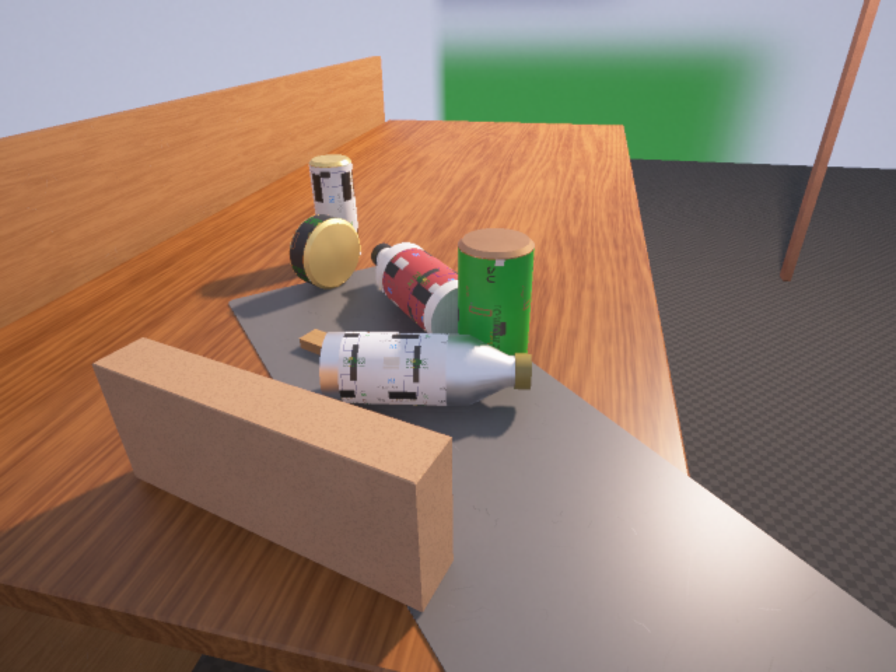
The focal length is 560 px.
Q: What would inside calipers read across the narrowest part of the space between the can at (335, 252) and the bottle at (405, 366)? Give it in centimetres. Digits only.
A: 17.3
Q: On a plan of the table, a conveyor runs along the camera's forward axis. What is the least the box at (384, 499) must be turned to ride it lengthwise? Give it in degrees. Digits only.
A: 63
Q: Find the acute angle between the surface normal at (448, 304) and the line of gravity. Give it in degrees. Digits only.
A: 89
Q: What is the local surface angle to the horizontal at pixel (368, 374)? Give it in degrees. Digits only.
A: 67
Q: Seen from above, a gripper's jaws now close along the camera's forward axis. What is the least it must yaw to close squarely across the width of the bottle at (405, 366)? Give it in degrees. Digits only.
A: 4
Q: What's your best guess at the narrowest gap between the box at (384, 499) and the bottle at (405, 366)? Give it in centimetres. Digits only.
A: 8.0
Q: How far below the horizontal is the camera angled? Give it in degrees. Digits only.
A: 30
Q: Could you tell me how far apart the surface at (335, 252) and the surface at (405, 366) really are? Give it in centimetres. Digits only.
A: 26.9
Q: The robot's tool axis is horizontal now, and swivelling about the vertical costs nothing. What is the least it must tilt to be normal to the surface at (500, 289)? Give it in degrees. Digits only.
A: 0
